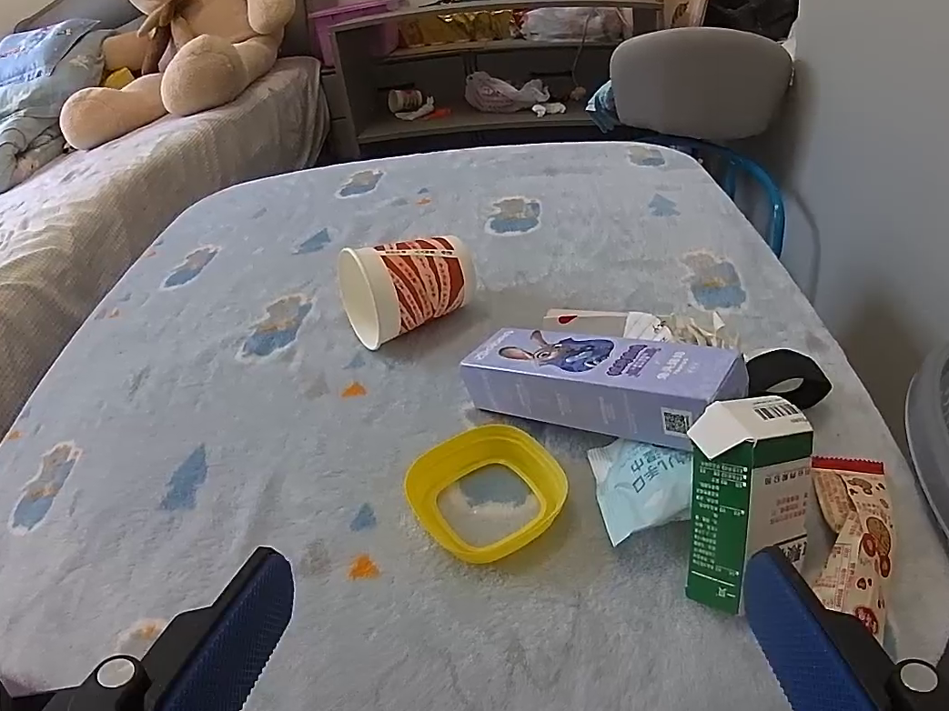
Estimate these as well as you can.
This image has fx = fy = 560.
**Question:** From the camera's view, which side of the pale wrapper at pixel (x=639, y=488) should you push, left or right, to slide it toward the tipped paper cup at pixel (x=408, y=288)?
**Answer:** right

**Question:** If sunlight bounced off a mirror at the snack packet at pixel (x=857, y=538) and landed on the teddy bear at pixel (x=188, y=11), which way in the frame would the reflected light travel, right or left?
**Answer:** left

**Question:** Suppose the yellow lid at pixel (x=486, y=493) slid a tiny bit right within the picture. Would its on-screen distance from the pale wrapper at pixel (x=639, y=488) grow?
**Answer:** no

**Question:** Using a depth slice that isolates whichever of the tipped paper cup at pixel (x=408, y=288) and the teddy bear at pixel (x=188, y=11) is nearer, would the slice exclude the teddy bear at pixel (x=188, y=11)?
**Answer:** yes

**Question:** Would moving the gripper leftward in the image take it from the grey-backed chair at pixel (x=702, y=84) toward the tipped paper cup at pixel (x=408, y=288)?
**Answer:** yes

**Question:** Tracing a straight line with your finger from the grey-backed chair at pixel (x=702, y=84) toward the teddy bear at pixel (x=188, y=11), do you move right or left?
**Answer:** left

